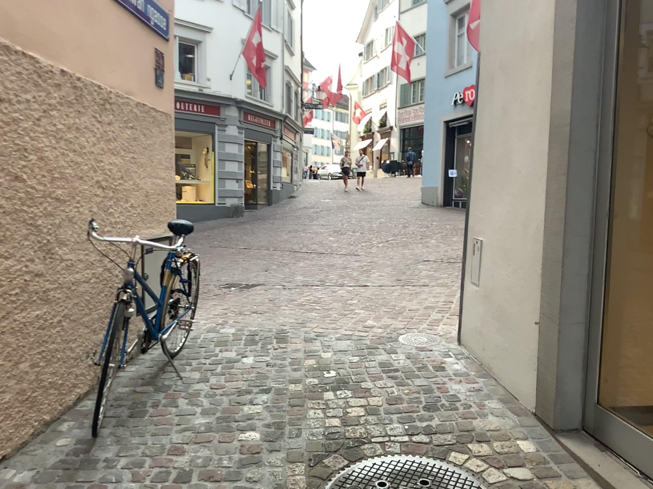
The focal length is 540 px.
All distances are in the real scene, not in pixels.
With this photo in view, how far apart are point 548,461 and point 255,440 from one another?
1.30 m

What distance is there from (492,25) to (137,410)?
9.70ft

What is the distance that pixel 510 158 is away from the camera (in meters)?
2.97

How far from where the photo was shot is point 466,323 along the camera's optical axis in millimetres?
3561

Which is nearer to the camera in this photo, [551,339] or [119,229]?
[551,339]

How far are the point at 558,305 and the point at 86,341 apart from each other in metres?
2.51

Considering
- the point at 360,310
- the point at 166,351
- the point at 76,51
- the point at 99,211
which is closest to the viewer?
the point at 76,51

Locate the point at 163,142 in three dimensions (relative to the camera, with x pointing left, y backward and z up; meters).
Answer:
(1.23, -4.23, 0.80)

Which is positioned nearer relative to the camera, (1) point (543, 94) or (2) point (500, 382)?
(1) point (543, 94)

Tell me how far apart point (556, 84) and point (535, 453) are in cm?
165

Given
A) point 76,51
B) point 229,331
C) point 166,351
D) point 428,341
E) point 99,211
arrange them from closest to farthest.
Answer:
point 76,51 → point 99,211 → point 166,351 → point 428,341 → point 229,331

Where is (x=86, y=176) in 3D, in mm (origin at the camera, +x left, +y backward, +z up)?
(1321, -3049, 389)

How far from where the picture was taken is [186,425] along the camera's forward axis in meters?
2.68

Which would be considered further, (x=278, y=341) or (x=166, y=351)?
(x=278, y=341)

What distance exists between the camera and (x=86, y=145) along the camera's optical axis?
3045 mm

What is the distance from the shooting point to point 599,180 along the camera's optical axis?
2543 mm

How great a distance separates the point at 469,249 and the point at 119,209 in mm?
2279

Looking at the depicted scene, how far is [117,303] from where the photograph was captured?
2650 mm

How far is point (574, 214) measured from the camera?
2451mm

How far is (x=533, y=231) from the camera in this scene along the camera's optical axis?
2.70m

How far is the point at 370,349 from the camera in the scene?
367cm

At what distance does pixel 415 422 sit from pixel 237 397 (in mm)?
984

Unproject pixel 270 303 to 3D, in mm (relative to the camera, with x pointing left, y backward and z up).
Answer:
(450, -4805, -519)
